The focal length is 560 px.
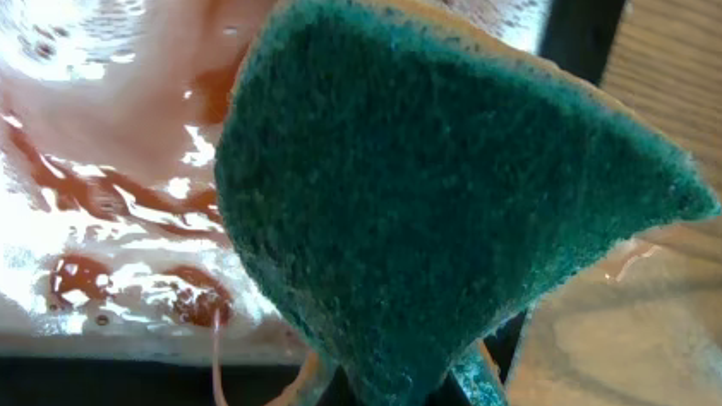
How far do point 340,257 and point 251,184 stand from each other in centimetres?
1.6

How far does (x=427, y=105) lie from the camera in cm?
7.2

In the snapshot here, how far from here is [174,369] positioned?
18.6 cm

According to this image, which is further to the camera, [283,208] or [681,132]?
[681,132]

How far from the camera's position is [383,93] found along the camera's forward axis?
0.236ft

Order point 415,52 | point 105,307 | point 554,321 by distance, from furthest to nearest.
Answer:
1. point 554,321
2. point 105,307
3. point 415,52

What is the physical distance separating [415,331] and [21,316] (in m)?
0.147

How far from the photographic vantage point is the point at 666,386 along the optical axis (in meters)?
0.248

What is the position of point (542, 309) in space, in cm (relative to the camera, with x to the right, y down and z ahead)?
(7.2, 4.2, 21.8)

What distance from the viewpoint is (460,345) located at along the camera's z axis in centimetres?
8.0

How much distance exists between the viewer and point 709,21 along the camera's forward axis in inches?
7.14

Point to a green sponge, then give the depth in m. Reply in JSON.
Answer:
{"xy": [422, 213], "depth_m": 0.075}

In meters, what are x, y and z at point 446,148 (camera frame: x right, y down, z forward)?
(0.011, -0.007, 0.073)

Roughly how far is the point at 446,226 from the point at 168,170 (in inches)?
4.43

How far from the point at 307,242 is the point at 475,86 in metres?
0.031

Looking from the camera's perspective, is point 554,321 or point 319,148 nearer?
point 319,148

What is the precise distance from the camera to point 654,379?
24.5 centimetres

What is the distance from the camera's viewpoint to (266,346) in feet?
0.633
